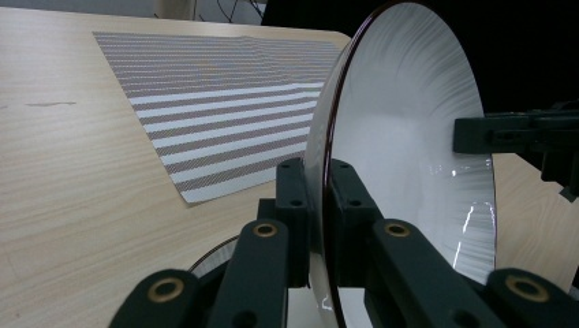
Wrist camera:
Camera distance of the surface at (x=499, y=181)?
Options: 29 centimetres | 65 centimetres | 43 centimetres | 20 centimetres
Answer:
43 centimetres
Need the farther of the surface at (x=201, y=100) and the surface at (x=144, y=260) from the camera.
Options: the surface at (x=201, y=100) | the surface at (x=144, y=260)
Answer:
the surface at (x=201, y=100)
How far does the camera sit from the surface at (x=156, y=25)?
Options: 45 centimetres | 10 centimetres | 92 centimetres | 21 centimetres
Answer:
45 centimetres
